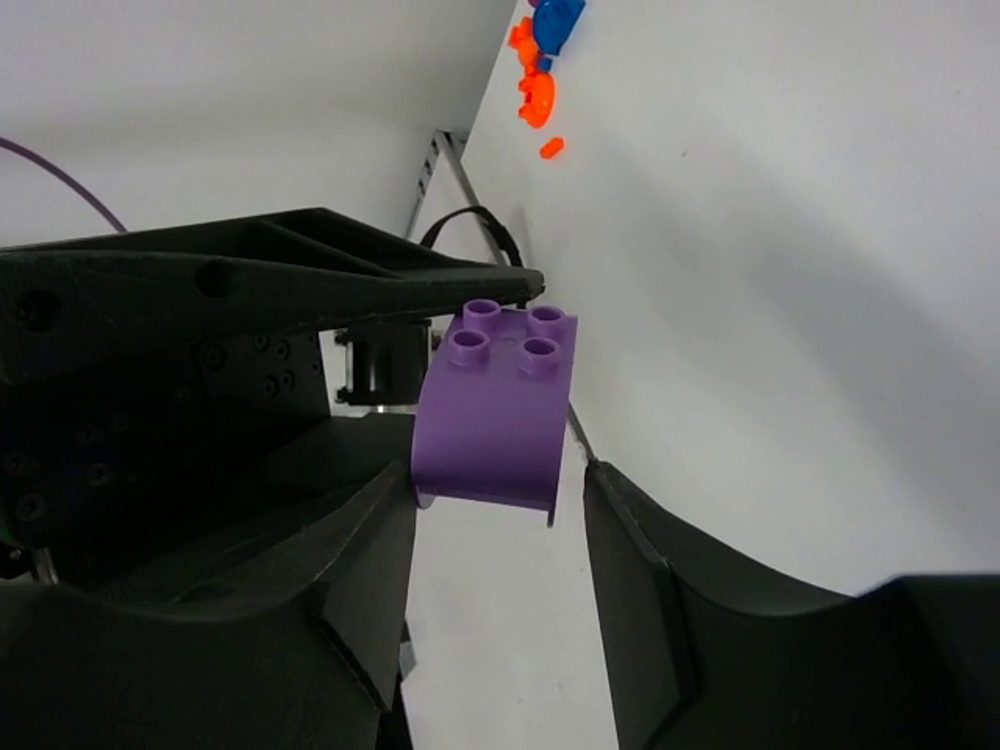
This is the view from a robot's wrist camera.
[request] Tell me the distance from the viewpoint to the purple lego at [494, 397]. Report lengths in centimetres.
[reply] 13.0 centimetres.
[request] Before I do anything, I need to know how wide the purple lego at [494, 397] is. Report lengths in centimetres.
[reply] 3.1 centimetres.
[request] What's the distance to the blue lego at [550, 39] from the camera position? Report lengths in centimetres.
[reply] 51.0 centimetres.
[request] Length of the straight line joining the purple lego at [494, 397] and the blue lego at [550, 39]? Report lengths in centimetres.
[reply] 47.9 centimetres.
